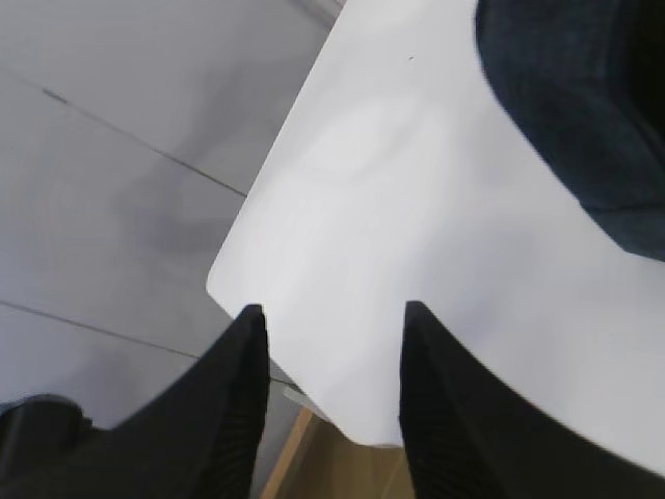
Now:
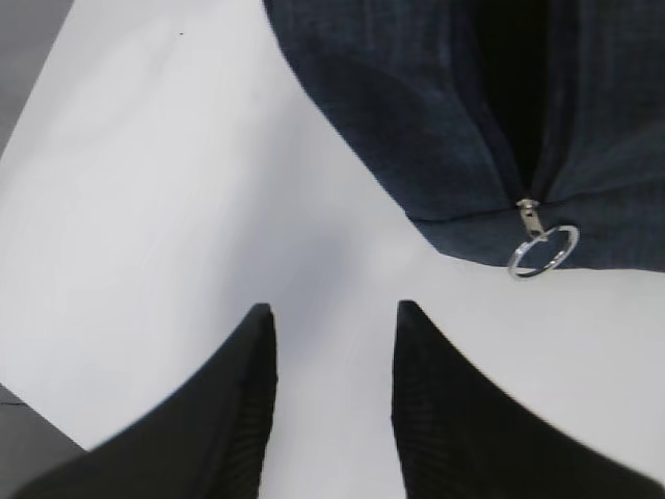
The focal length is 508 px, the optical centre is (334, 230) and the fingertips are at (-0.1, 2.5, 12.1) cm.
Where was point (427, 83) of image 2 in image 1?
[588, 91]
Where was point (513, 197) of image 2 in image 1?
out of view
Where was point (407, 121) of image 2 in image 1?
[576, 122]
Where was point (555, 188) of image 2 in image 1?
out of view
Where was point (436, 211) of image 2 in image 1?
[606, 200]
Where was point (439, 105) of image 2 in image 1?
[600, 108]
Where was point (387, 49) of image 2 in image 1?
[558, 68]
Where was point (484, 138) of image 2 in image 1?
[641, 134]
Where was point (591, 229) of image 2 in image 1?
out of view
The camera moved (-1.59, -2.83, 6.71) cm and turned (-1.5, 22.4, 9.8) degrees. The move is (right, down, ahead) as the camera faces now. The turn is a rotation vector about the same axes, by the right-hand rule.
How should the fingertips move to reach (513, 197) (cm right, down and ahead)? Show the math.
Same point in image 1: out of view, so can't triangulate
Estimated depth ≈ 17.2 cm
Right of the camera = (x - centre x) · depth / focal length = (513 - 334) · 17.2 / 508 = 6.1 cm
Down from the camera = (y - centre y) · depth / focal length = (197 - 230) · 17.2 / 508 = -1.1 cm
From the fingertips = (right, down, depth) - fingertips = (6.1, -1.1, 17.2) - (-0.1, 2.5, 12.1) = (6.2, -3.6, 5.1) cm
Between the fingers? no
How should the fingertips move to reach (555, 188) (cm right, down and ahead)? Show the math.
Same point in image 1: out of view, so can't triangulate
Estimated depth ≈ 15.7 cm
Right of the camera = (x - centre x) · depth / focal length = (555 - 334) · 15.7 / 508 = 6.8 cm
Down from the camera = (y - centre y) · depth / focal length = (188 - 230) · 15.7 / 508 = -1.3 cm
From the fingertips = (right, down, depth) - fingertips = (6.8, -1.3, 15.7) - (-0.1, 2.5, 12.1) = (6.9, -3.8, 3.6) cm
Between the fingers? no
